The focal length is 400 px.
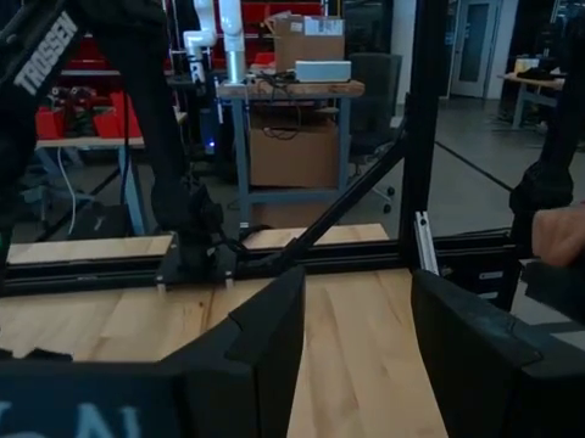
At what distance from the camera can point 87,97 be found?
79.05 inches

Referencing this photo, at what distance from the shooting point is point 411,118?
23.01 inches

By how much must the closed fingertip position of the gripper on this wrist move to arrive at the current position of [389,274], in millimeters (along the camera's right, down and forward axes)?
(148, 76, 562)

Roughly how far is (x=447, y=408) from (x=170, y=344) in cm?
51.0

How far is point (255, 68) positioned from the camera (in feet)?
7.919

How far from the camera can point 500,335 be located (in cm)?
6.5

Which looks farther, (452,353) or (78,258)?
(78,258)

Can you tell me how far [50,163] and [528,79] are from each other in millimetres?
5207

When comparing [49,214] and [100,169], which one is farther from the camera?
[100,169]

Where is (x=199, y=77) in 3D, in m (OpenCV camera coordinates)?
(-0.490, -0.756, 2.155)

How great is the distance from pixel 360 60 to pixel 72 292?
253.6 centimetres

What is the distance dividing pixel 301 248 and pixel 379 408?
0.306 metres

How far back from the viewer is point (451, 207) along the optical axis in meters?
2.947

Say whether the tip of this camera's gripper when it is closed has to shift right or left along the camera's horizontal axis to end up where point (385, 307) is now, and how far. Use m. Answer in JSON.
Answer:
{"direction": "right", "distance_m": 0.122}

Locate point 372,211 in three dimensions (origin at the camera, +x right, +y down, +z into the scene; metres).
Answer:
(0.558, -0.055, 2.707)

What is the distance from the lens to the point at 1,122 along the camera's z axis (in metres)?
0.321

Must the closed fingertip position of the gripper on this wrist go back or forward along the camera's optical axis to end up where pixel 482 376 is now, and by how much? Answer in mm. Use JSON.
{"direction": "back", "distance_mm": 41}

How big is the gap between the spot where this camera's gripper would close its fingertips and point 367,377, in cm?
40.0

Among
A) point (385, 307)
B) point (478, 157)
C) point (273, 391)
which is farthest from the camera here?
point (478, 157)

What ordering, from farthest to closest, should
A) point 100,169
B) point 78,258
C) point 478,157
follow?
1. point 478,157
2. point 100,169
3. point 78,258

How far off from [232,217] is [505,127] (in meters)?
4.443

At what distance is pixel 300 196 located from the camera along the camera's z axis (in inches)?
90.90

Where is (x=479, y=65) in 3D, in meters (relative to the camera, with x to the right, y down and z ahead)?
(2.768, -2.284, 5.592)

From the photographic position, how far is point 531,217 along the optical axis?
2.200ft

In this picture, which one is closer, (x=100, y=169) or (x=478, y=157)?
(x=100, y=169)

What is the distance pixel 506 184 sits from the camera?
332.4 cm

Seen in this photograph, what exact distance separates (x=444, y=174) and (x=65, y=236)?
3140 mm
